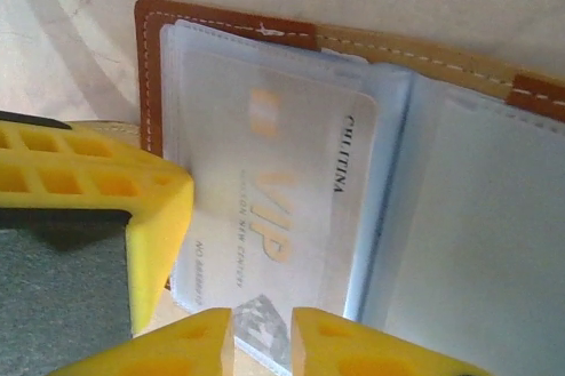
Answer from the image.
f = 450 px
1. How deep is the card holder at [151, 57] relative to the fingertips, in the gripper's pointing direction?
Roughly 0.063 m ahead of the tips.
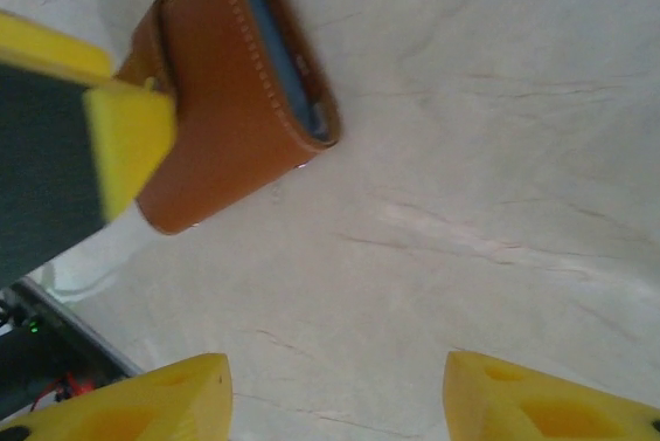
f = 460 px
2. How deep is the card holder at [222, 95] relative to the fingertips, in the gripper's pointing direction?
Roughly 0.080 m ahead of the tips.
